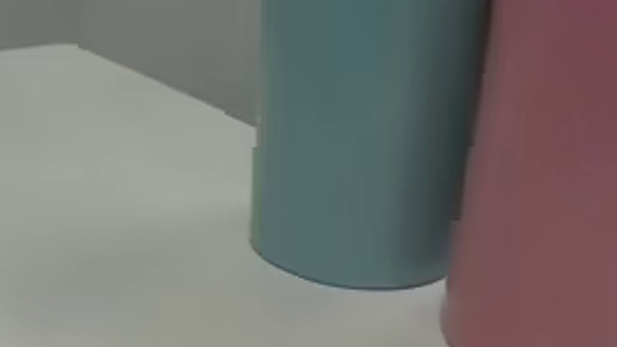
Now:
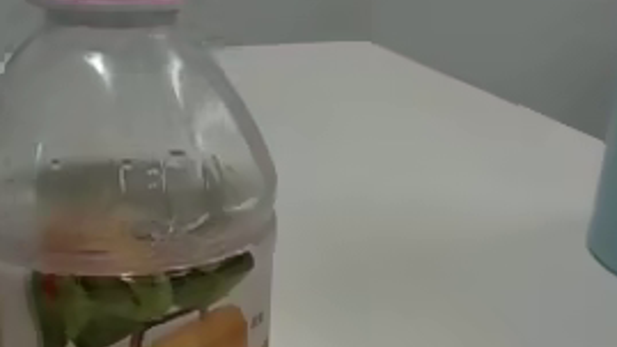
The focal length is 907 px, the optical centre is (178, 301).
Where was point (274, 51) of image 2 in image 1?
out of view
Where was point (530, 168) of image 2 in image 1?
[210, 167]
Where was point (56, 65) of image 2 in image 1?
out of view
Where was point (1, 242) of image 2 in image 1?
out of view
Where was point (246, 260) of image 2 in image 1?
out of view
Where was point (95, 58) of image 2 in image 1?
out of view
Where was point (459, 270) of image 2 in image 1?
[142, 267]
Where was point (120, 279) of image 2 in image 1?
out of view
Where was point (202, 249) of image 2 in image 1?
out of view
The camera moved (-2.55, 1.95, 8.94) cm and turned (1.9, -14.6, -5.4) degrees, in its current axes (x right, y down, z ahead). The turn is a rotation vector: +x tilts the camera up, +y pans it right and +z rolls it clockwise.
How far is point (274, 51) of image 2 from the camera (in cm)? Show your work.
In image 1: out of view, so can't triangulate
Estimated depth ~ 100.3 cm
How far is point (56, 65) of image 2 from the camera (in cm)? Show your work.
In image 1: out of view, so can't triangulate
Estimated depth ~ 16.5 cm
